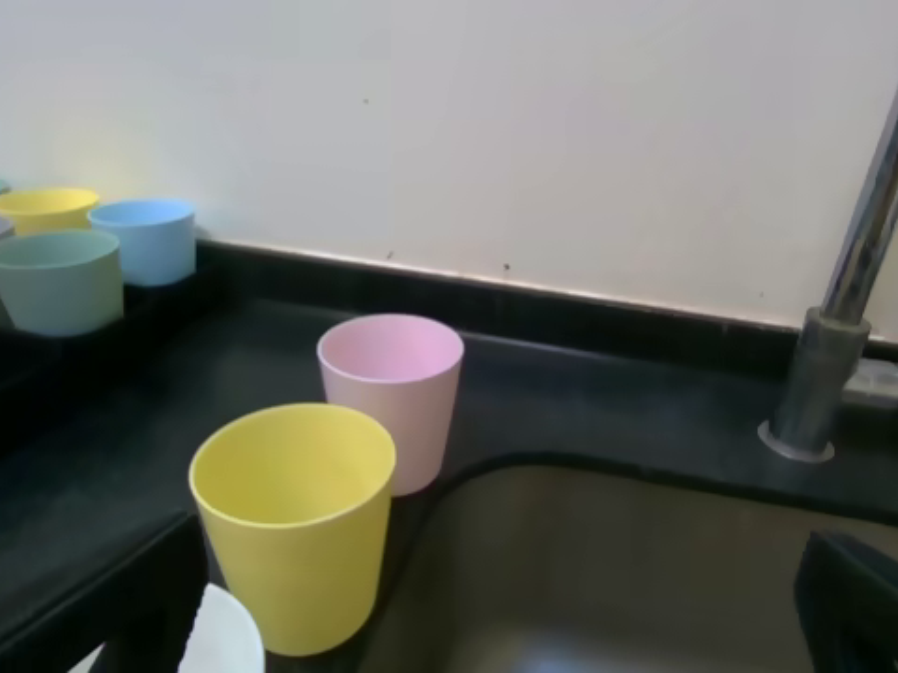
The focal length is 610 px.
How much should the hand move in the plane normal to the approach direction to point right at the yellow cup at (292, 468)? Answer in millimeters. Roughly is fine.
99 mm to the left / 105 mm down
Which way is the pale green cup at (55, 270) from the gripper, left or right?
left
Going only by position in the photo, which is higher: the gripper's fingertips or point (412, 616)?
the gripper's fingertips
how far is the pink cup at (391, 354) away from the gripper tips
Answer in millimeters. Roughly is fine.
265 mm
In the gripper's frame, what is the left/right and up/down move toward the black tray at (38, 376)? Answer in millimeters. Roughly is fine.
276 mm to the left / 110 mm down
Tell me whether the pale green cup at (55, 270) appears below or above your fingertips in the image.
above
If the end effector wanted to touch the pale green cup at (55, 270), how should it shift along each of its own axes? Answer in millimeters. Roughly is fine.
283 mm to the left / 64 mm down / 270 mm forward
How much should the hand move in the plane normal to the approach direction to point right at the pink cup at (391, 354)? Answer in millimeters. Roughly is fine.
72 mm to the left / 100 mm down
